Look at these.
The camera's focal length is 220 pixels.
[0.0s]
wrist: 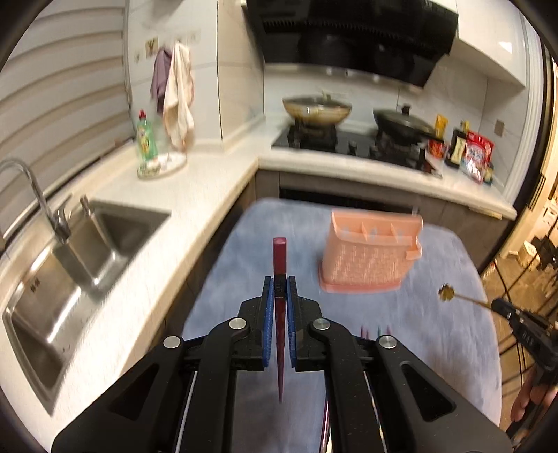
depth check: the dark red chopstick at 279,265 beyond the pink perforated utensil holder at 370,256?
no
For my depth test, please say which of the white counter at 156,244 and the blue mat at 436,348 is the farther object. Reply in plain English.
Between the white counter at 156,244 and the blue mat at 436,348, the object deeper in the scene is the white counter.
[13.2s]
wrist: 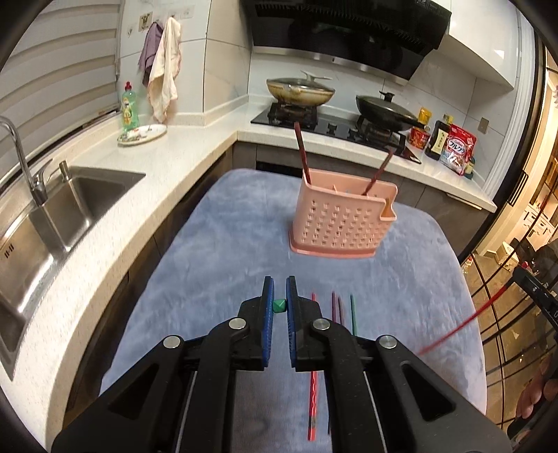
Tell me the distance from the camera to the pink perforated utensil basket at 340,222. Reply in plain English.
The pink perforated utensil basket at 340,222 appears at a camera distance of 0.350 m.
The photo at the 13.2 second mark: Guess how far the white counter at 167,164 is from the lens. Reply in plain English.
In camera coordinates, the white counter at 167,164 has a depth of 0.487 m.
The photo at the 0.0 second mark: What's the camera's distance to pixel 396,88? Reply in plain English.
From the lens, pixel 396,88 is about 0.896 m away.
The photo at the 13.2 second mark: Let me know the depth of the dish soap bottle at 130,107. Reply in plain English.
The photo places the dish soap bottle at 130,107 at a depth of 0.630 m.
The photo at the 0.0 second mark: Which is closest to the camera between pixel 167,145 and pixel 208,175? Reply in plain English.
Looking at pixel 167,145 and pixel 208,175, the camera sits closer to pixel 208,175.
